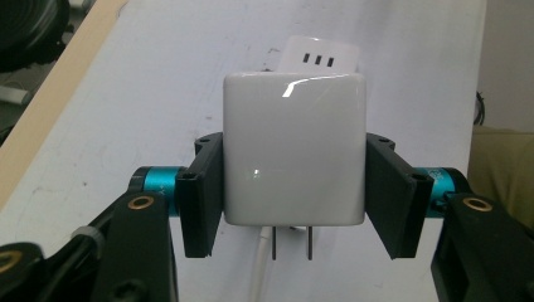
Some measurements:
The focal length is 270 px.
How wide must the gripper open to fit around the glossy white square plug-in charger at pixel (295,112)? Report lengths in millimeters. 49 millimeters
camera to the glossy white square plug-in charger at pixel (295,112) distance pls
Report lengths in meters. 0.095 meters
